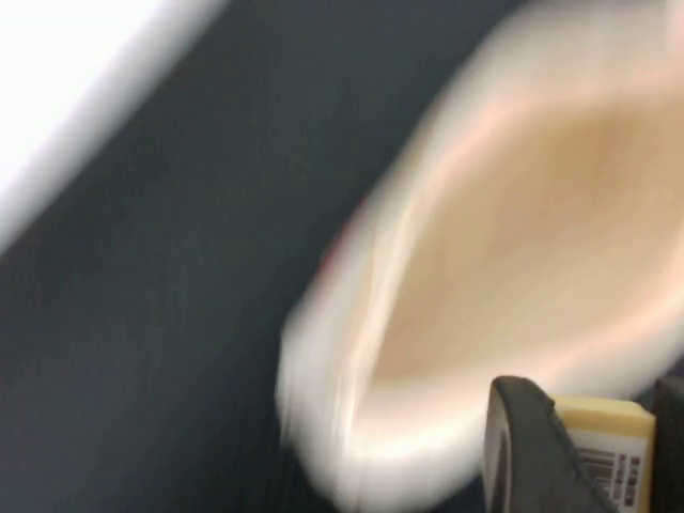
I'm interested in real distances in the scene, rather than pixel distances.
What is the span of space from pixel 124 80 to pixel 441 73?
0.175m

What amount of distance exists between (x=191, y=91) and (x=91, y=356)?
0.152 meters

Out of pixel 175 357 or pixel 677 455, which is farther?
pixel 175 357

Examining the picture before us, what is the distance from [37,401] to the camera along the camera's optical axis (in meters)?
0.316

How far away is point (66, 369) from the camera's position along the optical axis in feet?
1.051

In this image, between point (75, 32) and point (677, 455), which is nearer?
point (677, 455)

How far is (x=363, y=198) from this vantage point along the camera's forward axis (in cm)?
34.2

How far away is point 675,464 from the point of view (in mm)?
104

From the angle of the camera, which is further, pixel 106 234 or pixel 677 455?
pixel 106 234

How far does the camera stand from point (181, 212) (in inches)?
13.43

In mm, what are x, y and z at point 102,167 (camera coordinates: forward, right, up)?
(347, -126, 52)

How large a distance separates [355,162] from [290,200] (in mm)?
41

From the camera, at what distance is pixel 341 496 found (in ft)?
0.993

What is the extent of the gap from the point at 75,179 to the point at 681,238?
1.044 feet

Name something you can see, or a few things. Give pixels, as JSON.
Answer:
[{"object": "case", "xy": [513, 246]}, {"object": "eraser", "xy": [609, 454]}]

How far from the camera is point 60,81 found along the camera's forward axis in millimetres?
358

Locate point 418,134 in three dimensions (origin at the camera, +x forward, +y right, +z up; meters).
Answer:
(0.350, 0.044, 0.071)

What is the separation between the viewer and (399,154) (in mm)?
348
